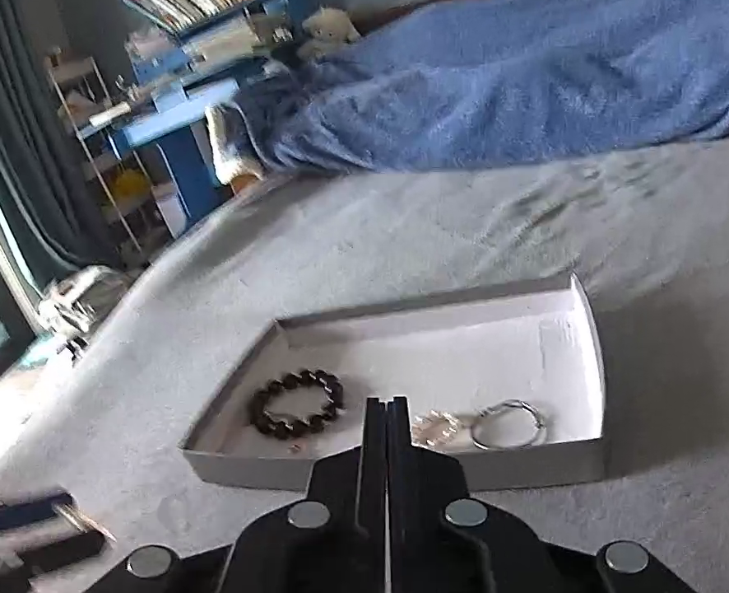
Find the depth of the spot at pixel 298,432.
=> Its depth is about 38.1 centimetres.
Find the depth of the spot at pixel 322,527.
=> Its depth is about 7.7 centimetres.
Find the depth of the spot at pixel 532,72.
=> Its depth is about 82.8 centimetres.
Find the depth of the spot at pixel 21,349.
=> Its depth is about 185.9 centimetres.
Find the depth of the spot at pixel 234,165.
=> Its depth is about 108.2 centimetres.
